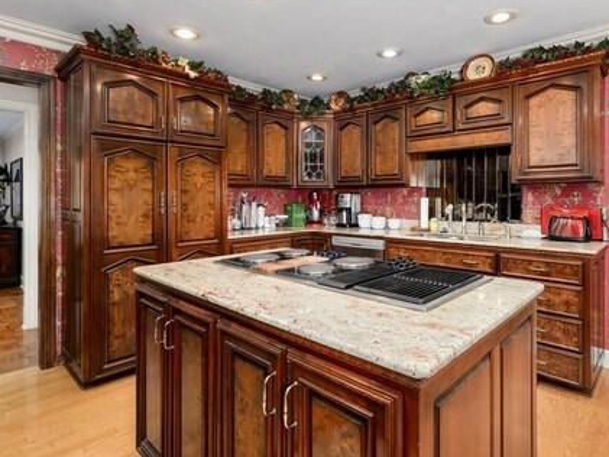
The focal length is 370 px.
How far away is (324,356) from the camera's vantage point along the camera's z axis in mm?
992

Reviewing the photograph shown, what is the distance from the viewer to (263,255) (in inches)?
81.3

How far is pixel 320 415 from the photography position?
100 cm

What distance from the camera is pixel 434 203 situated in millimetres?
3680

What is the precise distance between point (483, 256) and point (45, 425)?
298 centimetres

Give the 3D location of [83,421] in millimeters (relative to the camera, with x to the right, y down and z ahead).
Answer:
(-1273, 1120, 2436)

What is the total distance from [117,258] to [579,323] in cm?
316

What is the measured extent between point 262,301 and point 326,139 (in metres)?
3.21

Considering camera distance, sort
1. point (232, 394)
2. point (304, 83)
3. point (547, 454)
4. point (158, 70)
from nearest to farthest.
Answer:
point (232, 394) → point (547, 454) → point (158, 70) → point (304, 83)

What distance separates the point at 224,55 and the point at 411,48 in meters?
1.65

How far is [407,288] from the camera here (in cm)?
130

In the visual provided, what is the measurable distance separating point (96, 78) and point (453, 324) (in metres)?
2.73

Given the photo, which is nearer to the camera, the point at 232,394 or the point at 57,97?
the point at 232,394

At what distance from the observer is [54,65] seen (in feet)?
9.74

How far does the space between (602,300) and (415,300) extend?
2.34 m

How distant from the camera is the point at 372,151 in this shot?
12.4ft

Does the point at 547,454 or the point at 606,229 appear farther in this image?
the point at 606,229

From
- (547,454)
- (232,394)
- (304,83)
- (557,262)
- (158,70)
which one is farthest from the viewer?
(304,83)

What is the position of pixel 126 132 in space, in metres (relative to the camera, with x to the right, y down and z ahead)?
(-1.24, -0.70, 2.73)

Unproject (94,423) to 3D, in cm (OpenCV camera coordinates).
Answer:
(-120, 112, 241)

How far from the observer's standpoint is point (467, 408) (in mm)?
986

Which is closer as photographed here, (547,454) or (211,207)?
(547,454)

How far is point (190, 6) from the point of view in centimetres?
242
